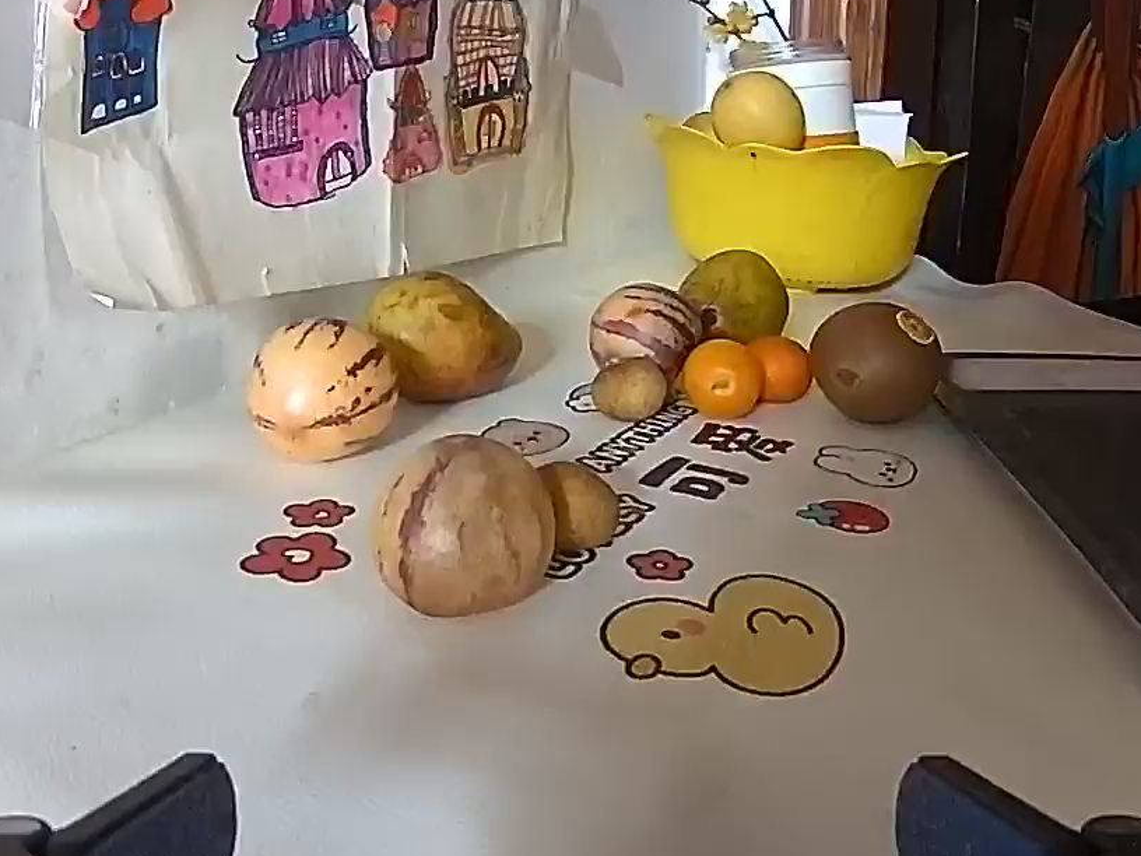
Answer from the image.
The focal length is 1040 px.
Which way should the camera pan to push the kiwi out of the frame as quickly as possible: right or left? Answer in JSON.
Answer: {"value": "left"}
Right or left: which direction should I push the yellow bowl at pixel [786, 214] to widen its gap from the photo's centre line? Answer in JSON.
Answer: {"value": "right"}
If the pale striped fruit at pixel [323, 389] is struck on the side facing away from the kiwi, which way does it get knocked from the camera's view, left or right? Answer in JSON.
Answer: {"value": "right"}
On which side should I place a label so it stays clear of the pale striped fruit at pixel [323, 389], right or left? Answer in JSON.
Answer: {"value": "right"}
